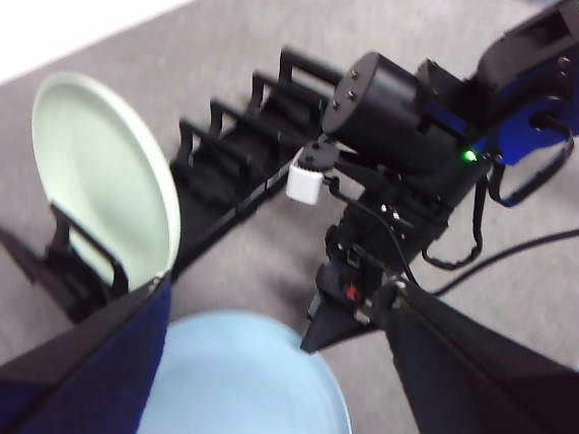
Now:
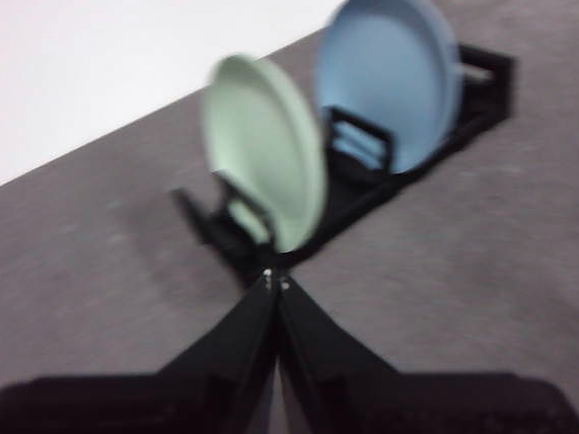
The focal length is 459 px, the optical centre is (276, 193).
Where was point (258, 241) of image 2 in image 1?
[104, 280]
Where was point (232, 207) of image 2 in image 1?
[73, 238]
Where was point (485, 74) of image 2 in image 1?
[332, 88]
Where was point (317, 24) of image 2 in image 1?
[162, 4]
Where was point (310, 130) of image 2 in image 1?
[164, 177]
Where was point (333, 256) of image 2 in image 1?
[190, 289]
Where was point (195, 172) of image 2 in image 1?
[19, 186]
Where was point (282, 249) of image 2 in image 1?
[133, 291]
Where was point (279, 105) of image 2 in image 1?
[125, 136]
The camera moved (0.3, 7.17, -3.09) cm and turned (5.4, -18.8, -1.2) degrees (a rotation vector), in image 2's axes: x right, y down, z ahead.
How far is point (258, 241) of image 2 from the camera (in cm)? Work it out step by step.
Match in image 1: (104, 280)
Lens distortion: small
Corrected for the turn = (104, 280) rotated by (-5.4, 18.8, 1.2) degrees = (258, 317)
Parallax in y = 317 − 241 = 76 px
Pixels from centre = 317 − 193 = 124 px
Depth = (focal length × move down − pixels from centre × move ahead) ÷ parallax = (459 × 7.17 − 124 × (-3.09)) ÷ 76 = (3291.03 − (-383.16)) ÷ 76 = 3674.19 ÷ 76 = 48.3 cm
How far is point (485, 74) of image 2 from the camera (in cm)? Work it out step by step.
Match in image 1: (332, 88)
Lens distortion: small
Corrected for the turn = (332, 88) rotated by (-5.4, 18.8, 1.2) degrees = (497, 128)
Parallax in y = 128 − 74 = 54 px
Pixels from centre = 128 − 193 = -65 px
Depth = (focal length × move down − pixels from centre × move ahead) ÷ parallax = (459 × 7.17 − (-65) × (-3.09)) ÷ 54 = (3291.03 − 200.85) ÷ 54 = 3090.18 ÷ 54 = 57.2 cm
